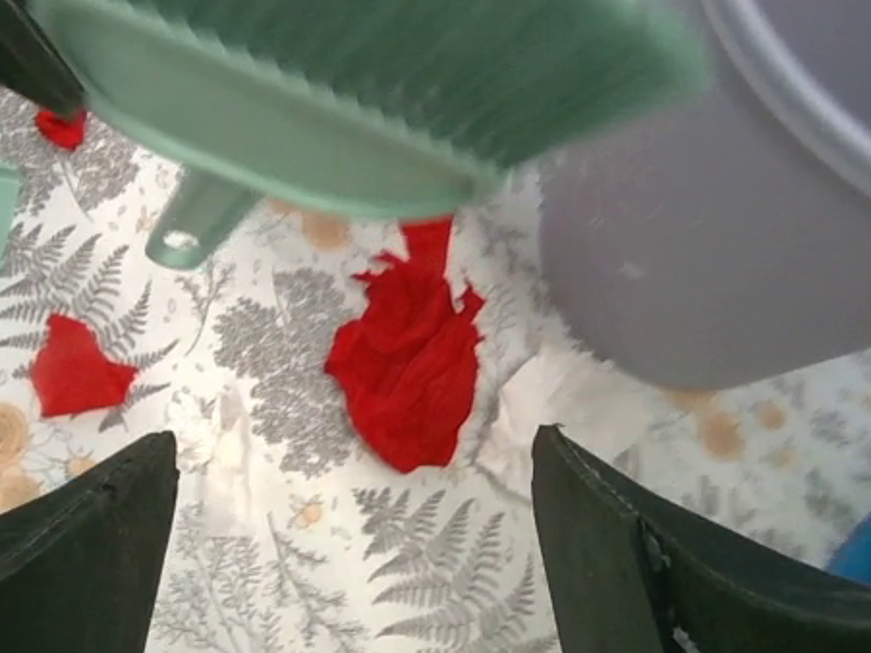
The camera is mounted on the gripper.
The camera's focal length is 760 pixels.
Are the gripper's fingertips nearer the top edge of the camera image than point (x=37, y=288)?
No
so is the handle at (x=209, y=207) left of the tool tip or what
Yes
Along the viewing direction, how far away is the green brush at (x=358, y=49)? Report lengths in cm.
15.8
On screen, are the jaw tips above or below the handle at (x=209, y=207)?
Below
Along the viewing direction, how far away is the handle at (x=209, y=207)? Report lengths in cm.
24.5
